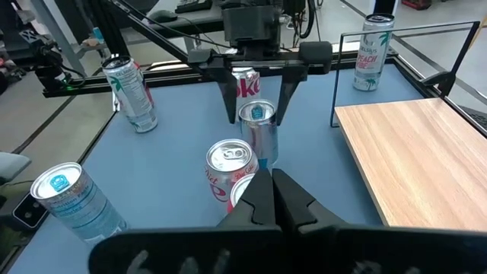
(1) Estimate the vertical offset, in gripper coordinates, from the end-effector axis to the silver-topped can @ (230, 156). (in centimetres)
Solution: Move the gripper 6.6 centimetres down.
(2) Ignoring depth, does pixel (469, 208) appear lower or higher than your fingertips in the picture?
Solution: Pixel (469, 208) is lower in the picture.
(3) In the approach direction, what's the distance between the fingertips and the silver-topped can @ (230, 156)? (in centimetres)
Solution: 16.7 centimetres forward.
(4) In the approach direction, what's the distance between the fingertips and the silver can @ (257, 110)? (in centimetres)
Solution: 22.9 centimetres forward.
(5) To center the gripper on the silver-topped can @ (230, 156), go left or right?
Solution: My answer: left.
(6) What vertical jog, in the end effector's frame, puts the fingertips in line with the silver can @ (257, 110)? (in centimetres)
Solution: It's 2.7 centimetres down.
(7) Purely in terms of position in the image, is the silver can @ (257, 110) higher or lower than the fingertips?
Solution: The silver can @ (257, 110) is higher in the image.
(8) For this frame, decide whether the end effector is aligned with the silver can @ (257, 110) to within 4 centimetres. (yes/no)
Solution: Yes
